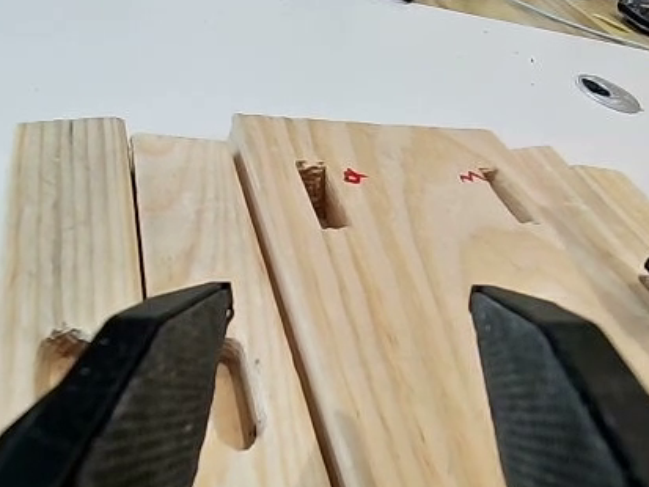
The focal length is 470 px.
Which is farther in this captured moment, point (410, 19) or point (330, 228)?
point (410, 19)

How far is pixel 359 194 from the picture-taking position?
0.597 ft

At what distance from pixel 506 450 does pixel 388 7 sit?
0.413m

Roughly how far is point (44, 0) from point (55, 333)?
235mm

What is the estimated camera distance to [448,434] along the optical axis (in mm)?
117

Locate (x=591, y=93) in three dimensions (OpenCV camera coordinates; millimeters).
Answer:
(224, -125, 400)

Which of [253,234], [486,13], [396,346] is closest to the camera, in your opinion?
[396,346]

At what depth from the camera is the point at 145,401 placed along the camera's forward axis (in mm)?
65

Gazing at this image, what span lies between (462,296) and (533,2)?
58.9 centimetres

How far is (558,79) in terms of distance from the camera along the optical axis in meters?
0.403

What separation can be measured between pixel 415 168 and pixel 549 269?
68 millimetres

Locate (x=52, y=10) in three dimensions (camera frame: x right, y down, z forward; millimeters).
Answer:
(-143, -122, 273)

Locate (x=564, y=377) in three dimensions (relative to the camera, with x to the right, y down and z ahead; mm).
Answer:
(32, 18, 60)

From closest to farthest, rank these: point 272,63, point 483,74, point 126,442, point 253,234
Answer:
point 126,442
point 253,234
point 272,63
point 483,74

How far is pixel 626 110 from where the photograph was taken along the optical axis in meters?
0.390

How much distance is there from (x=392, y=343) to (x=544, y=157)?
0.165 metres

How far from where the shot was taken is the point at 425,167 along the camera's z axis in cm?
20.7

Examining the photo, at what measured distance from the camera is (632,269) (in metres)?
0.194

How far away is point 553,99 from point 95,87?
1.035ft

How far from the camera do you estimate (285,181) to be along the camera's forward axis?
17.6cm

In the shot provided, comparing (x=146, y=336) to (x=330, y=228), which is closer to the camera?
(x=146, y=336)

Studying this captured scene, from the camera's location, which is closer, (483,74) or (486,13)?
(483,74)

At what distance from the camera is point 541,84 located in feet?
1.271
